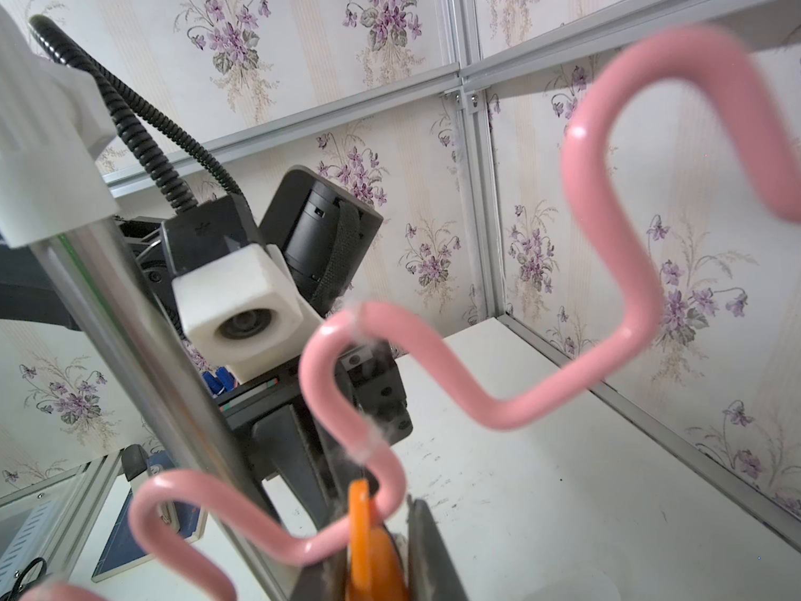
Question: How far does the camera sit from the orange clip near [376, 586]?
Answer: 7.0 cm

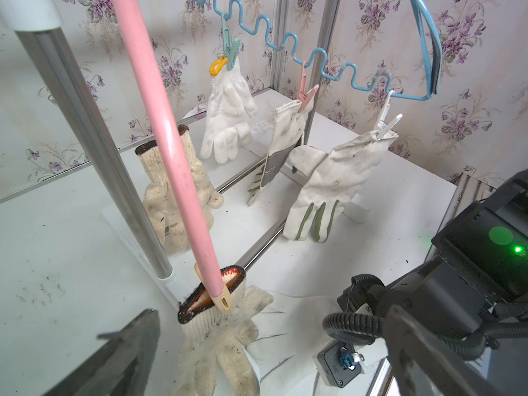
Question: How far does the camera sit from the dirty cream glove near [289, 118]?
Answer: 38.5 cm

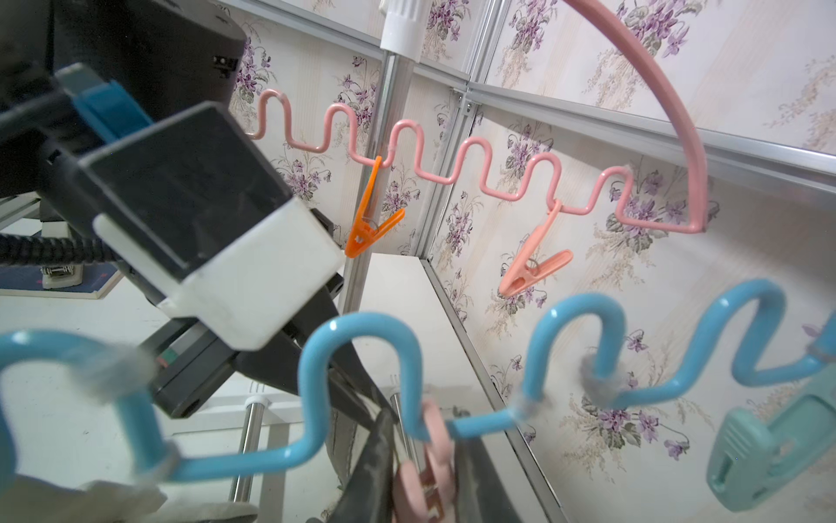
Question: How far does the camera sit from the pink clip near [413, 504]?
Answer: 7.2 cm

